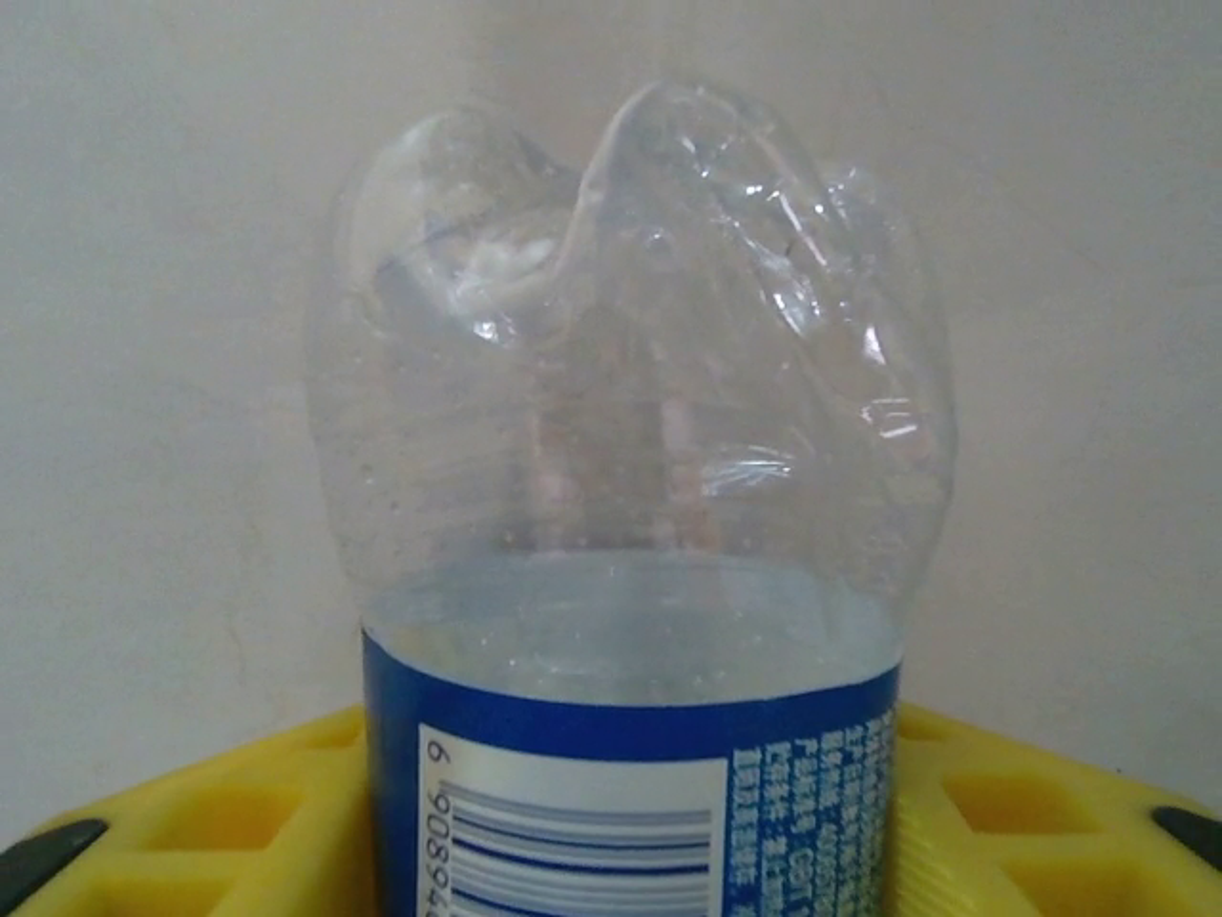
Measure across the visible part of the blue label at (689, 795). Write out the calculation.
True size ≈ 4.4 cm
Endpoints: (370, 776), (885, 807)
Size in the image = √((885 - 370)² + (807 - 776)²) = 516 px
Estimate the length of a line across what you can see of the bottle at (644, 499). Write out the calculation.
True size ≈ 8.9 cm
Endpoints: (327, 499), (948, 499)
Size in the image = 948 - 327 = 621 px
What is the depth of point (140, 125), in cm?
10.2
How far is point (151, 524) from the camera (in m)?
0.103
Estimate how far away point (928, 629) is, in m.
0.109
